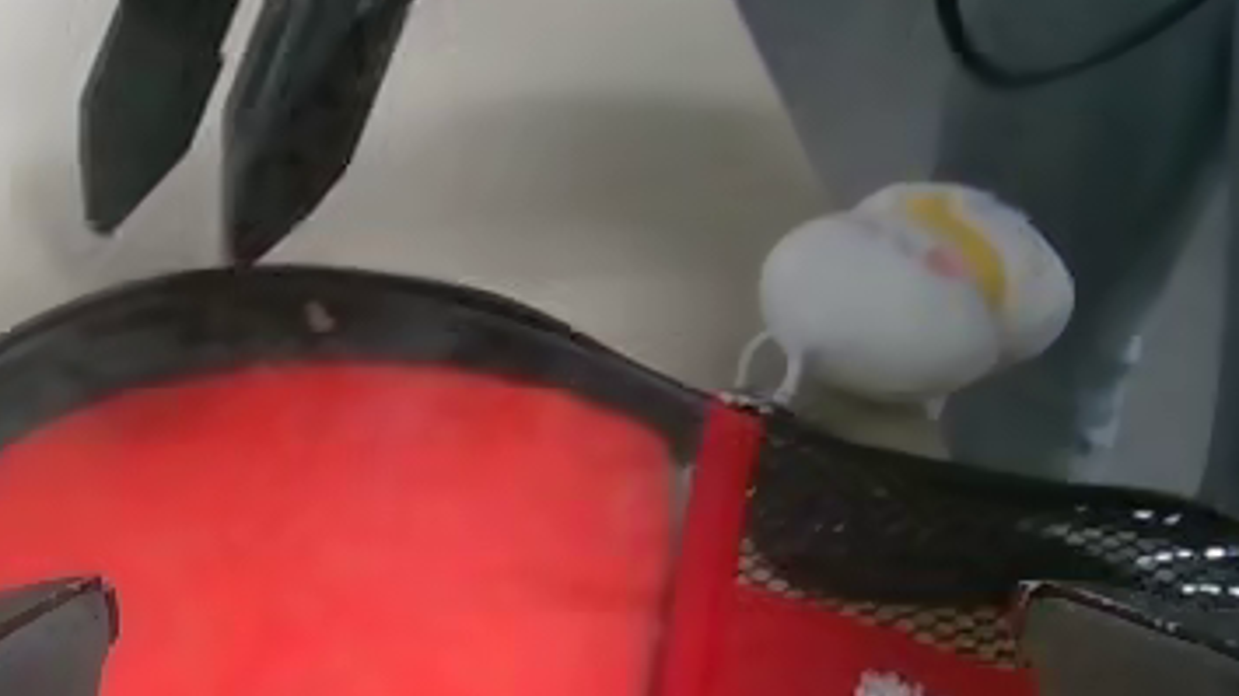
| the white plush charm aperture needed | 6.1cm |
